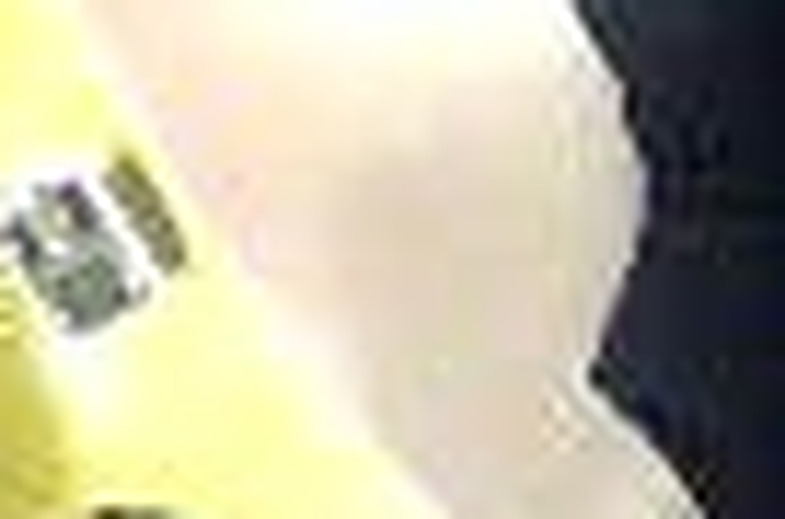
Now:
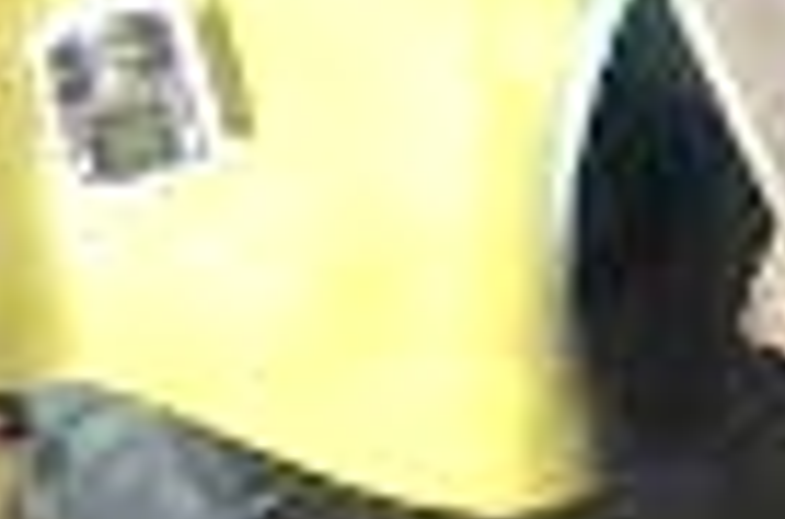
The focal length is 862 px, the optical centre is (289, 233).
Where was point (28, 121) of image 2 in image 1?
[0, 299]
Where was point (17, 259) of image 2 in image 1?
[19, 420]
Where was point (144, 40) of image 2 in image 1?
[70, 208]
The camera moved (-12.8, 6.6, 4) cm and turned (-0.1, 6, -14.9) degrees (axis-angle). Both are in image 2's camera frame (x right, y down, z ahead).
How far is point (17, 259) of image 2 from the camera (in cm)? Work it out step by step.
In image 1: (19, 420)
Lens distortion: too large to triangulate
Estimated depth: about 69.7 cm
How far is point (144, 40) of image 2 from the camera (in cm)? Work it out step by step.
In image 1: (70, 208)
Lens distortion: small
With the camera's turn undone = (70, 208) rotated by (0.1, -6, 14.9) degrees = (-13, 136)
Shift in x = -13 - 144 = -157 px
Pixels from centre = -13 - 289 = -302 px
Depth = (focal length * move right - pixels from centre * move ahead) / shift = (862 * (-12.8) - (-302) * 4) / (-157) = (-11033.6 - (-1208)) / (-157) = -9825.6 / (-157) = 62.6 cm
